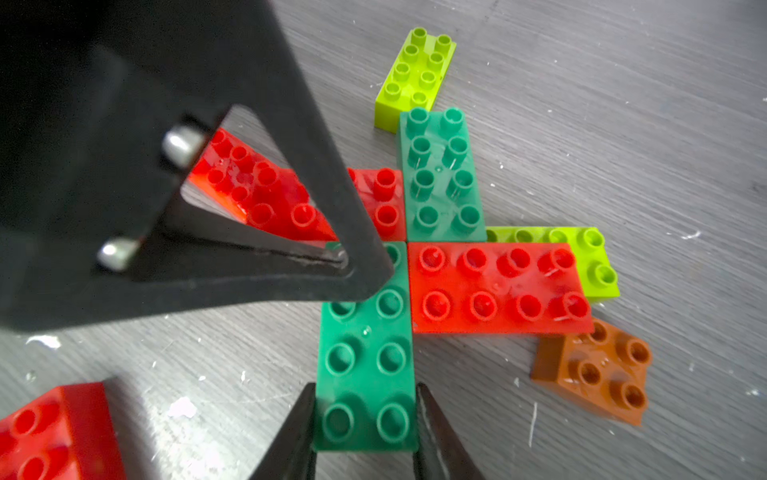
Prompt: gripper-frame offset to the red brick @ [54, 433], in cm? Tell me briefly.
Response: 11.7 centimeters to the left, 1.5 centimeters down and 0.5 centimeters back.

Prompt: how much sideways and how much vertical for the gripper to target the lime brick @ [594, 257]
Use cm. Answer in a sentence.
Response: Slide 9.9 centimeters to the right and 2.9 centimeters up.

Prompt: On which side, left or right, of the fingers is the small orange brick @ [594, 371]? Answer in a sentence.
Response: That's right.

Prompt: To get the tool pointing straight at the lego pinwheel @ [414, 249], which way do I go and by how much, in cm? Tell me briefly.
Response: Roughly 1.6 centimeters to the right and 4.1 centimeters up.

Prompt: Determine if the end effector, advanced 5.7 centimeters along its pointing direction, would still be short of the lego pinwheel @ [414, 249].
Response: No

